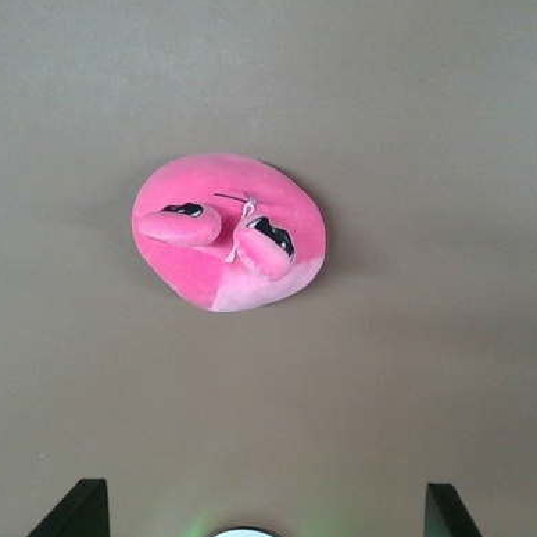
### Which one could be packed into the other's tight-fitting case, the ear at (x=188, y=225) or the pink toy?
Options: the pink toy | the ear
the ear

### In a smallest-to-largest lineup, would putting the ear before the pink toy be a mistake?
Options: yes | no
no

